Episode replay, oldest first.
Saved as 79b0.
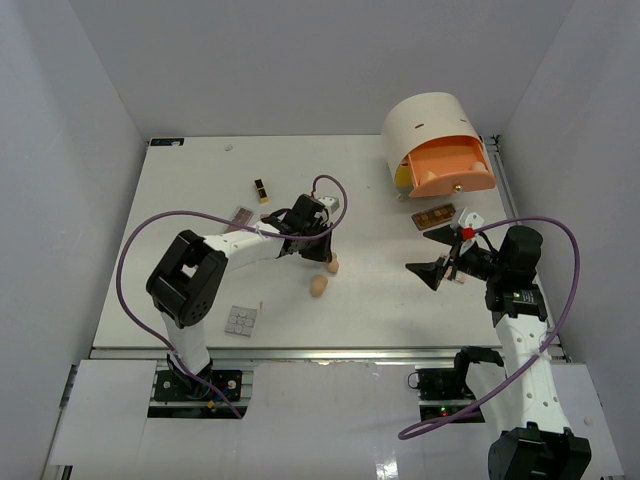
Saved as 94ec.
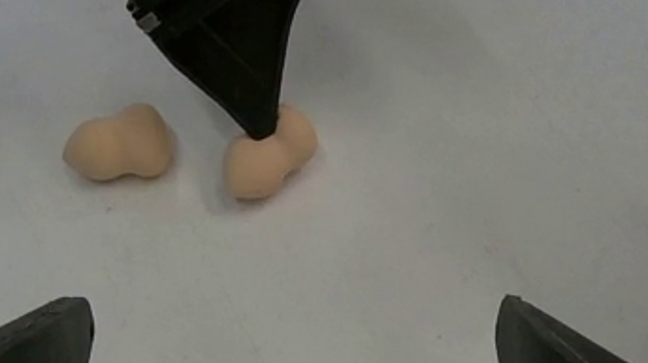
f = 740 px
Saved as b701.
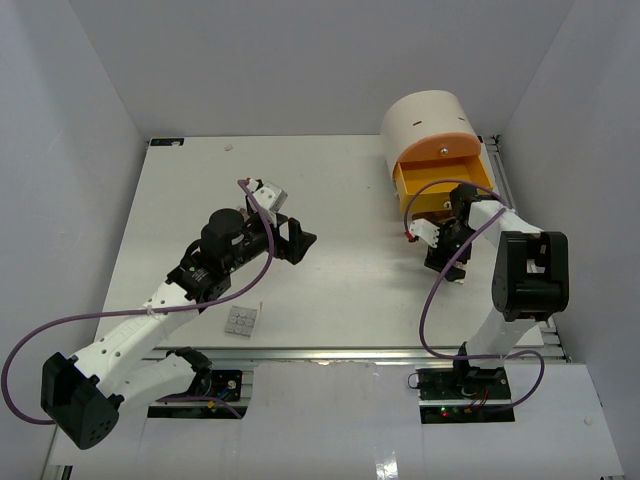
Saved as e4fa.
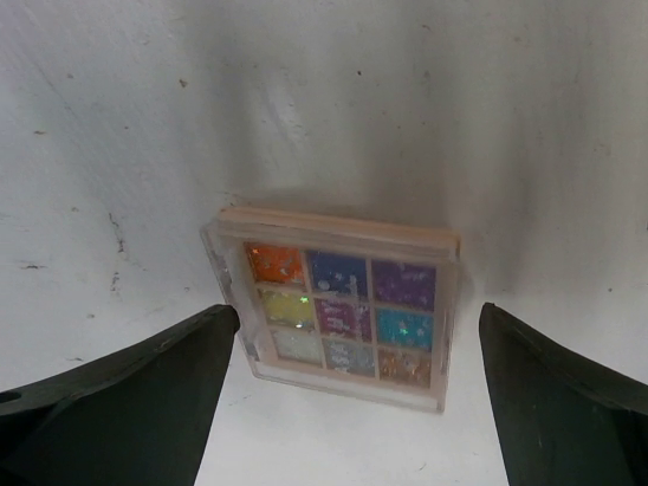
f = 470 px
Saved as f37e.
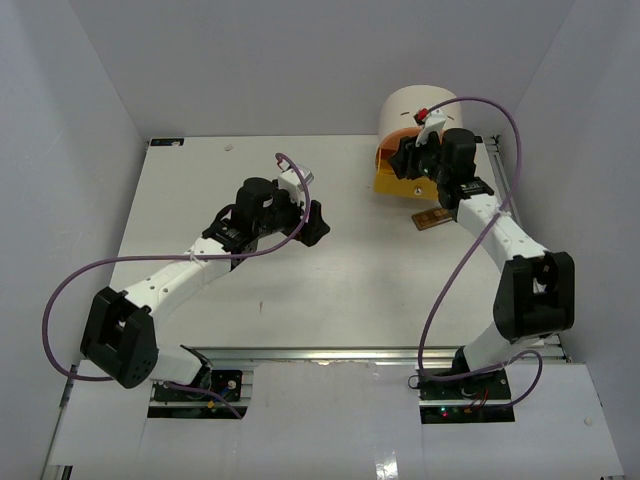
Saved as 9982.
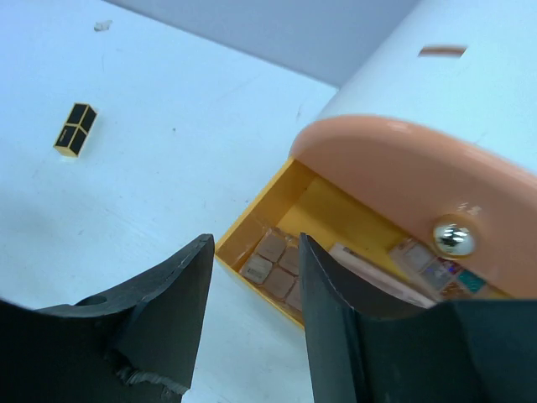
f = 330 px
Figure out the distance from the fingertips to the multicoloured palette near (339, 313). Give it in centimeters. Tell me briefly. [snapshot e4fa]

Around 0.5 cm, I'd say.

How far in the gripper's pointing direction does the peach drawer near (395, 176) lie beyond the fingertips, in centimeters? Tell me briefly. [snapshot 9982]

Approximately 5.6 cm.

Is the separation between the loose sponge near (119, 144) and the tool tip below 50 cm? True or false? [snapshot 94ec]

true

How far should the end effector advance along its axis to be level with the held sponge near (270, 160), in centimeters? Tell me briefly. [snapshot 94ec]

Roughly 19.4 cm ahead of the tips.

